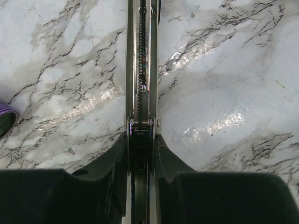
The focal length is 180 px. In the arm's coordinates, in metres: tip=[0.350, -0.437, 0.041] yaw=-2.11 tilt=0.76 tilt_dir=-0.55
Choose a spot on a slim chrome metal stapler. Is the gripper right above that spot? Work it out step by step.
Slim chrome metal stapler: pixel (141, 70)
Going straight down, the gripper lands at: (143, 137)
Gap right in the image ≈ 0.000 m
Gap up in the image ≈ 0.051 m
Image right, in the arm's axes = (cos(yaw), sin(yaw)) = (cos(-2.11), sin(-2.11)) = (-0.513, -0.858)
Image up, in the arm's axes = (-sin(yaw), cos(yaw)) = (0.858, -0.513)
Move = gap right × image right + gap up × image up = 0.000 × (-0.513, -0.858) + 0.051 × (0.858, -0.513) = (0.044, -0.026) m
New position = tip + move = (0.350, -0.437) + (0.044, -0.026) = (0.394, -0.463) m
Distance to move = √(0.044² + (-0.026)²) = 0.051 m
Lined up (within 0.02 m)? 0.051 ≥ 0.02, so no
